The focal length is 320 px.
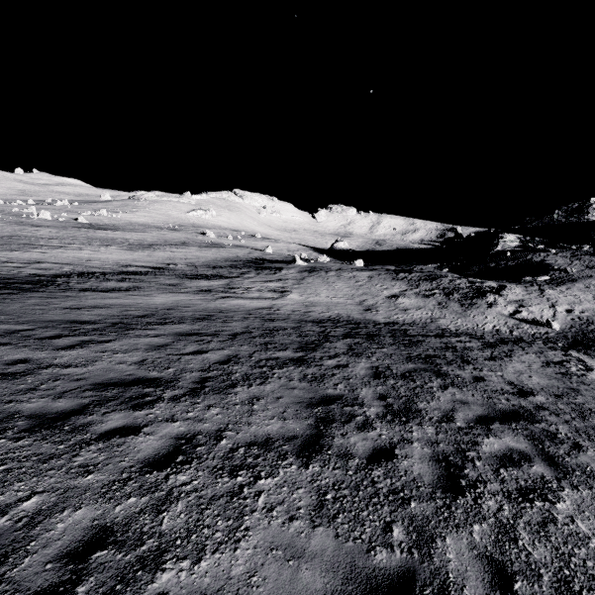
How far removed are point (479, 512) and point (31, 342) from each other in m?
10.5

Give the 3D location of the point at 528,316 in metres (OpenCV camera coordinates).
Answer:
(14.70, 1.21, 20.20)

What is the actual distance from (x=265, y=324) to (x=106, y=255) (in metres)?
23.6

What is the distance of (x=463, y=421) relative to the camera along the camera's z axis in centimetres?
660

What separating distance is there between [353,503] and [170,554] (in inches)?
85.5

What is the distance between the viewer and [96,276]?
20.0 meters

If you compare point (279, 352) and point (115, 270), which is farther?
point (115, 270)

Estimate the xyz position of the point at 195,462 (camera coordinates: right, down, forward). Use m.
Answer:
(-1.43, 2.32, 4.48)

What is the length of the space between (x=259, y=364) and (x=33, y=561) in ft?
19.5

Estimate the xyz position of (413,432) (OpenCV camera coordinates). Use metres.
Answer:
(2.17, 2.52, 5.97)

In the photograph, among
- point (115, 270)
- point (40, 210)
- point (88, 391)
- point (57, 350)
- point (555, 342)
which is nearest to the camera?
point (88, 391)

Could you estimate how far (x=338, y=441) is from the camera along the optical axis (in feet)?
17.8

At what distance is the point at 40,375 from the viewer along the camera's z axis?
259 inches

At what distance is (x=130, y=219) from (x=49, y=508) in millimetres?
84976

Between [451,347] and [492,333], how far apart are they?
6.26 meters

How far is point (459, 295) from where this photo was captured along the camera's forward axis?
23.9 meters

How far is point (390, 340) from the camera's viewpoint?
13.1m

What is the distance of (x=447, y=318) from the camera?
19.4 metres

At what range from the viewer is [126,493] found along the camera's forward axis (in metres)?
3.81

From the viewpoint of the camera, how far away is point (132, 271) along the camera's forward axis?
23.4 meters

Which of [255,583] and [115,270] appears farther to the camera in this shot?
[115,270]

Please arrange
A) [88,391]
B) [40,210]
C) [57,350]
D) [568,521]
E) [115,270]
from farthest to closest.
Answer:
[40,210]
[115,270]
[57,350]
[88,391]
[568,521]

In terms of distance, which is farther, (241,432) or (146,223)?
(146,223)
